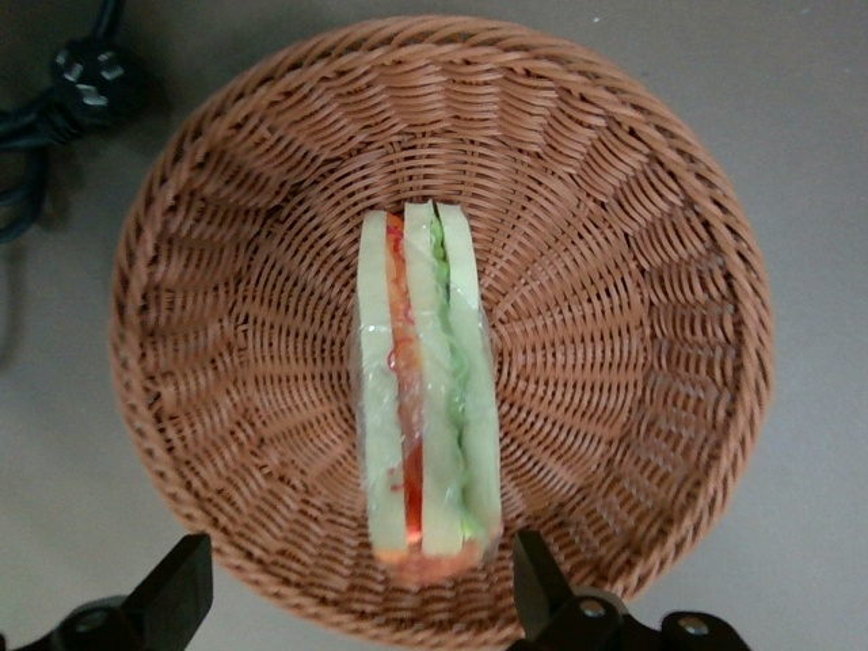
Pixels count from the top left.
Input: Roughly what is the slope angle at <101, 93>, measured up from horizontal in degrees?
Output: approximately 39 degrees
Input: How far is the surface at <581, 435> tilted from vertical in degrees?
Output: approximately 85 degrees
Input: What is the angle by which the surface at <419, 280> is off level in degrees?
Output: approximately 31 degrees
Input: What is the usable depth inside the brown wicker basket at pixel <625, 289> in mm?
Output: approximately 46 mm
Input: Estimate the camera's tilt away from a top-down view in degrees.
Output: approximately 14 degrees
